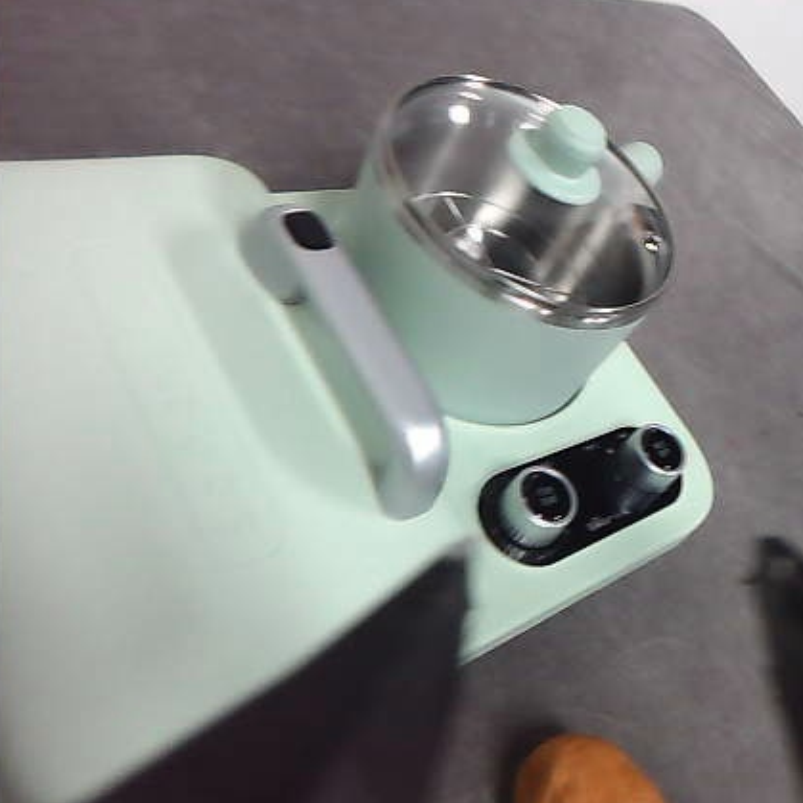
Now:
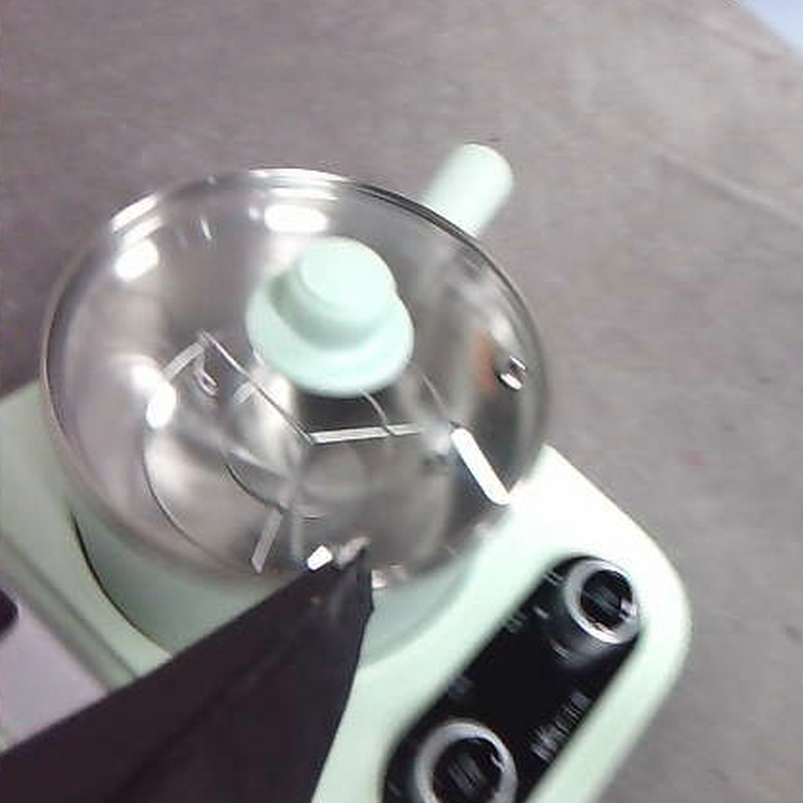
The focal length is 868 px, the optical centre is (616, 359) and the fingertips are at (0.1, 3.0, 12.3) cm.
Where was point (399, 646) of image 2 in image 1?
[506, 424]
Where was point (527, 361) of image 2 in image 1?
[663, 242]
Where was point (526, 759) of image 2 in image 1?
[579, 526]
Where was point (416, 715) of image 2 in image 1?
[511, 466]
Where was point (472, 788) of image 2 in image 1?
[546, 505]
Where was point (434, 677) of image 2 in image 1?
[527, 452]
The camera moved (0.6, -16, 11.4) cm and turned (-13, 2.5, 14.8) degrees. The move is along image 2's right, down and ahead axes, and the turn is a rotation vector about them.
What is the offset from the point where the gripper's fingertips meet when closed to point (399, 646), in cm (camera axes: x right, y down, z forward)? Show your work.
In image 1: (506, 424)
Lens distortion: small
With the camera's turn undone = (506, 424) rotated by (13, -2.5, -14.8) degrees = (462, 259)
Shift in y = 259 − 646 = -387 px
Pixels from centre = 259 − 359 = -100 px
Depth = (focal length × move down − pixels from centre × move ahead) ÷ shift = (868 × (-16) − (-100) × 11.4) ÷ (-387) = (-13888 − (-1140)) ÷ (-387) = -12748 ÷ (-387) = 32.9 cm
Right of the camera = (x − centre x) × depth ÷ focal length = (399 − 616) × 32.9 ÷ 868 = -8.2 cm
Down from the camera = (y − centre y) × depth ÷ focal length = (646 − 359) × 32.9 ÷ 868 = 10.9 cm
From the fingertips = (right, down, depth) − fingertips = (-8.2, 10.9, 32.9) − (0.1, 3.0, 12.3) = (-8.3, 7.9, 20.6) cm
Would closing now pinch that exact spot? no
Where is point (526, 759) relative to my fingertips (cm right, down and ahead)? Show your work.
In image 1: (579, 526)
Lens distortion: small
With the camera's turn undone = (579, 526) rotated by (13, -2.5, -14.8) degrees = (560, 338)
Shift in y = 338 − 759 = -421 px
Pixels from centre = 338 − 359 = -21 px
Depth = (focal length × move down − pixels from centre × move ahead) ÷ shift = (868 × (-16) − (-21) × 11.4) ÷ (-421) = (-13888 − (-239.4)) ÷ (-421) = -13648.6 ÷ (-421) = 32.4 cm
Right of the camera = (x − centre x) × depth ÷ focal length = (526 − 616) × 32.4 ÷ 868 = -3.4 cm
Down from the camera = (y − centre y) × depth ÷ focal length = (759 − 359) × 32.4 ÷ 868 = 14.9 cm
From the fingertips = (right, down, depth) − fingertips = (-3.4, 14.9, 32.4) − (0.1, 3.0, 12.3) = (-3.5, 11.9, 20.1) cm
Would closing now pinch that exact spot? no
